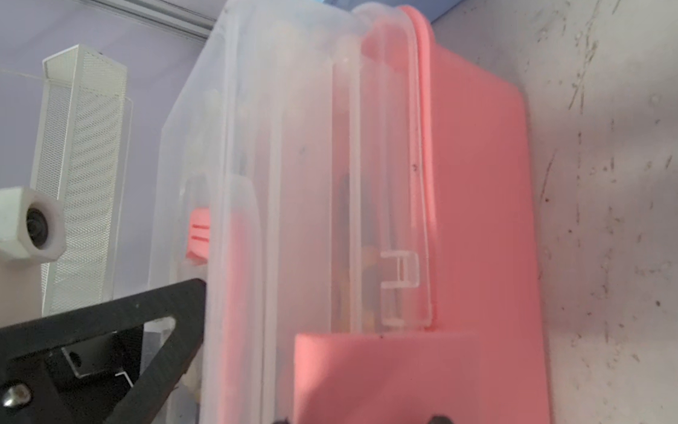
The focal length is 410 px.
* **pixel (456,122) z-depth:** 5.7 inches
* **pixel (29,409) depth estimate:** 5.5 inches
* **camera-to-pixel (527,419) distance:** 5.7 inches
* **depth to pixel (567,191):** 6.3 inches
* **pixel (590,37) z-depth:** 6.2 inches
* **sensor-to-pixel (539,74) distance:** 6.9 inches
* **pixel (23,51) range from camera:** 25.4 inches
